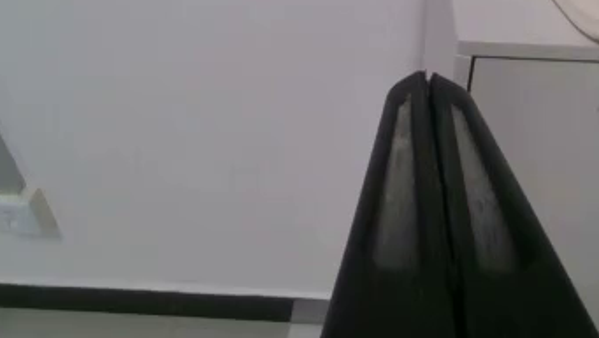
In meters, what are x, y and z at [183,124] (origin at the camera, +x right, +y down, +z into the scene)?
(-0.128, -0.052, 0.672)

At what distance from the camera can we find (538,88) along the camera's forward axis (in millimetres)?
288

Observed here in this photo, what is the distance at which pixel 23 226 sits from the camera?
0.804m

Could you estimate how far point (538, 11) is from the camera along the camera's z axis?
29.3cm

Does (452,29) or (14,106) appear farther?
(14,106)

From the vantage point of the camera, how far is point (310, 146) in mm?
670

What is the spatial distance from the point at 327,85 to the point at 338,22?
0.076m

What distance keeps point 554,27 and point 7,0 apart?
1.731 feet

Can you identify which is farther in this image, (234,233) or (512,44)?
(234,233)

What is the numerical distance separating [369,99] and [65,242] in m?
0.485

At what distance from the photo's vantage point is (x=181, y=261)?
2.782 feet

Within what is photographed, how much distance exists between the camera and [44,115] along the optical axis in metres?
0.687

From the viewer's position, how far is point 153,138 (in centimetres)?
69.2

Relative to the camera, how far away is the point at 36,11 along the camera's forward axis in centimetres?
59.5

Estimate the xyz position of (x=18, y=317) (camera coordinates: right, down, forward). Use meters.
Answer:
(-0.418, 0.221, 0.952)

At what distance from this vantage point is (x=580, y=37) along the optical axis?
273mm

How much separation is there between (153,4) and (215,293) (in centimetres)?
46.1

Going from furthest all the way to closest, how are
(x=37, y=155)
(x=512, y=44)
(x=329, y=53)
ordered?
(x=37, y=155) → (x=329, y=53) → (x=512, y=44)

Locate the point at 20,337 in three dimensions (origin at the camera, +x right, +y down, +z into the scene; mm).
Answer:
(-407, 245, 933)

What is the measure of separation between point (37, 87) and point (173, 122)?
0.146 metres

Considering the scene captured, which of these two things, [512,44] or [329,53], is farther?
[329,53]

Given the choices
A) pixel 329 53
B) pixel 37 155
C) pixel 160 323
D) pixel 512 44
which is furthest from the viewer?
pixel 160 323
